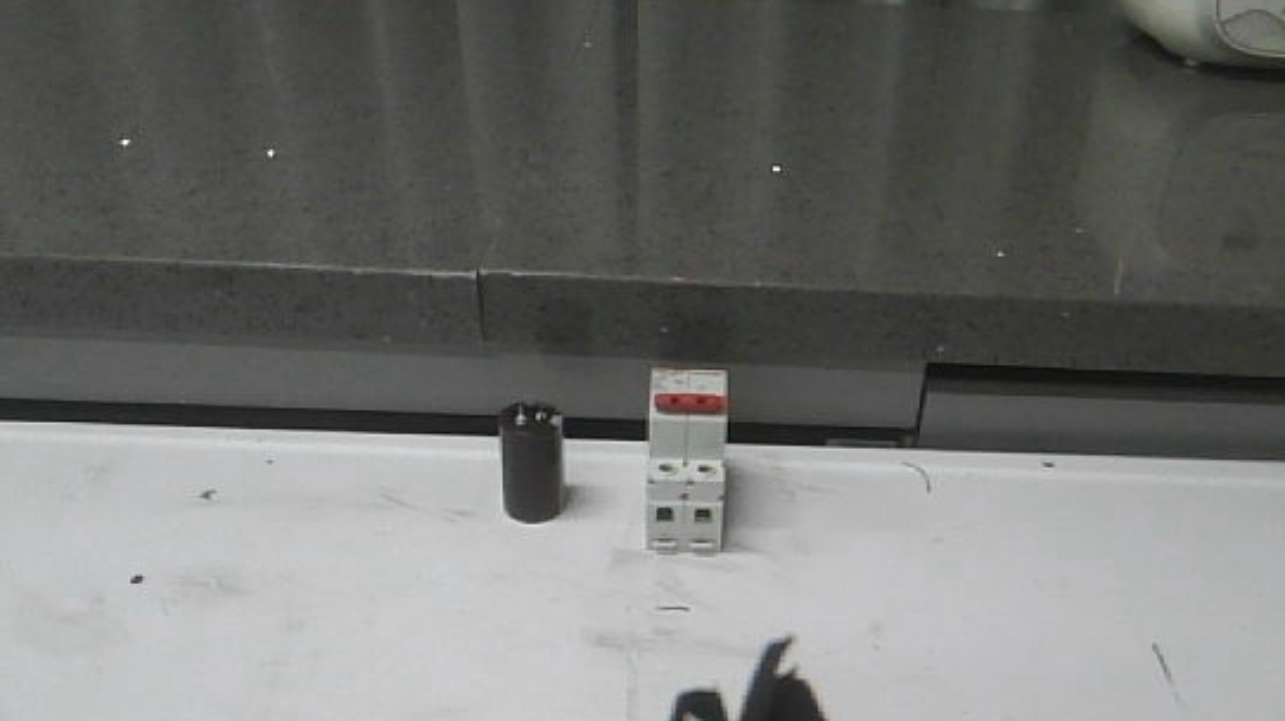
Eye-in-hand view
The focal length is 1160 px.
Operator: I'm curious how wide the breaker @ column 691, row 399 is.
A. 3 cm B. 7 cm
Robot: A.
Operator: How long would the breaker @ column 691, row 399 be if I held it up to a ruler?
A. 8 cm B. 17 cm
Robot: A.
